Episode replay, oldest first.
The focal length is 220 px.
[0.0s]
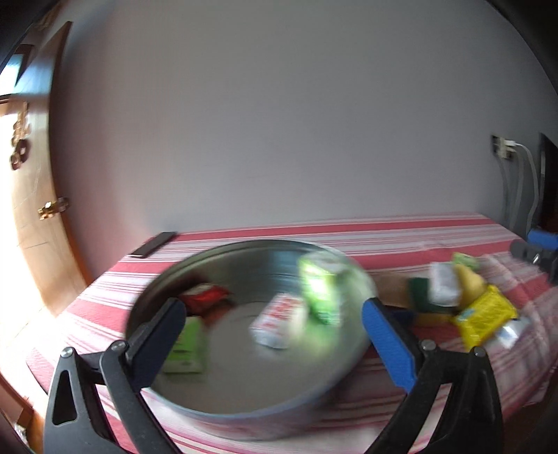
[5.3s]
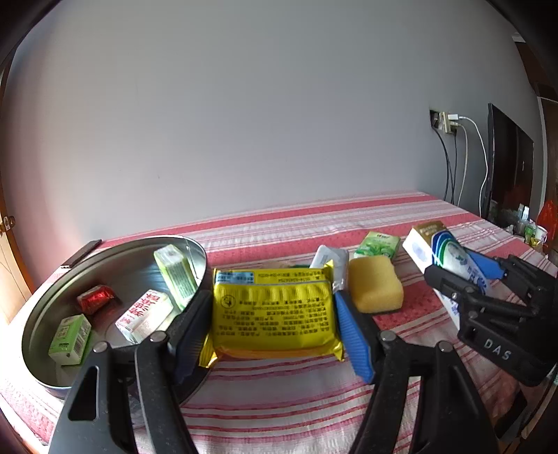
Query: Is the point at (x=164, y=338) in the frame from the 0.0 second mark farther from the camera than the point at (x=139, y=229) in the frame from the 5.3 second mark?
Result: No.
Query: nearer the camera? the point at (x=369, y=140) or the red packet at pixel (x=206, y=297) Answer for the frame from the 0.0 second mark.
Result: The red packet at pixel (x=206, y=297).
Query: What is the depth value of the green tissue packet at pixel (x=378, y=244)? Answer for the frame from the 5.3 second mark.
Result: 25.9cm.
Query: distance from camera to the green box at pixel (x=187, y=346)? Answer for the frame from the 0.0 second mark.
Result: 17.8cm.
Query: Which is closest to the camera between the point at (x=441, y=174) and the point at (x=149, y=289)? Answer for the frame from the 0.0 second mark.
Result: The point at (x=149, y=289).
